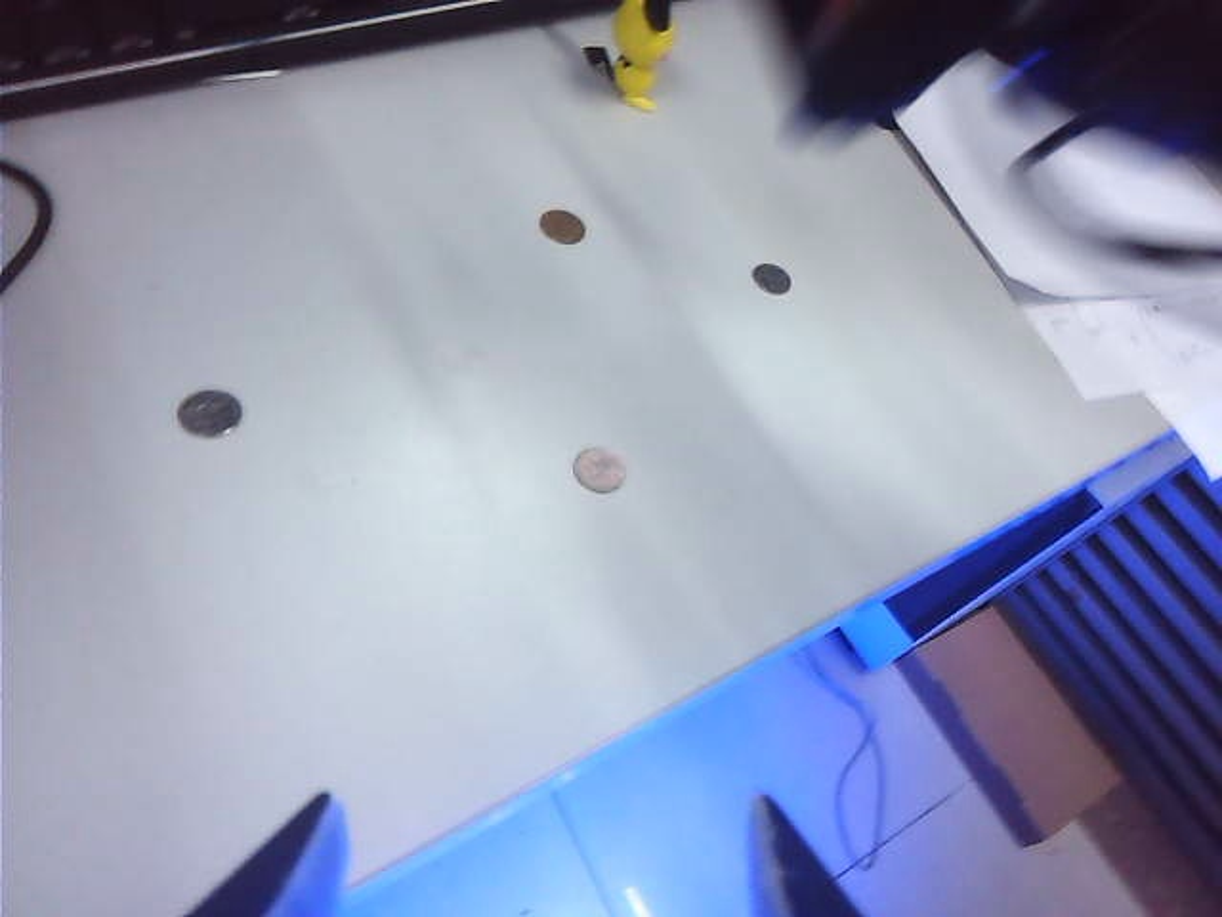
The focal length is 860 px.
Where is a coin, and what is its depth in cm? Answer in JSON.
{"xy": [558, 228], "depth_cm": 38.1}
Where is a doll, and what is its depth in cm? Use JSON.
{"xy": [640, 46], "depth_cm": 42.0}
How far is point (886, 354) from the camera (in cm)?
39.3
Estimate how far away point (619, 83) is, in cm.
44.5
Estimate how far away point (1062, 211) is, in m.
0.501
